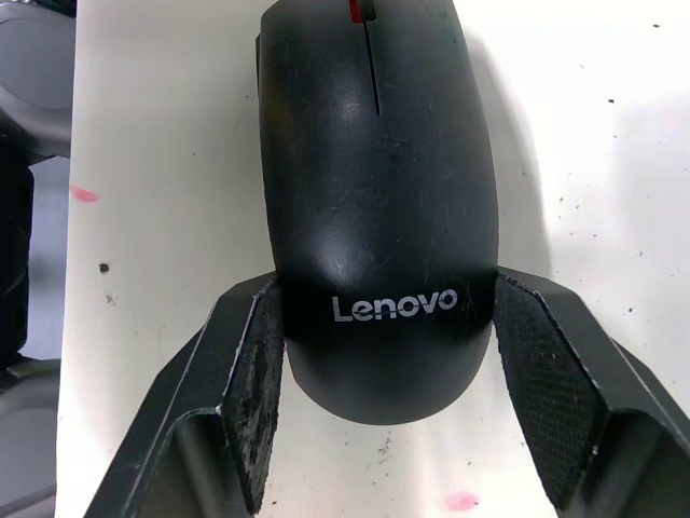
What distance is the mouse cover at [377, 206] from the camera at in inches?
3.4
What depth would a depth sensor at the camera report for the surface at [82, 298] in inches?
5.0
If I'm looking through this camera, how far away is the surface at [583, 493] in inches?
2.4
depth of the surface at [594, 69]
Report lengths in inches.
5.0
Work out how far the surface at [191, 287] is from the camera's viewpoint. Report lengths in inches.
4.9
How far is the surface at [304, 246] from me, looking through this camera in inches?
3.5
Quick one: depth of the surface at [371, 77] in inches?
3.6
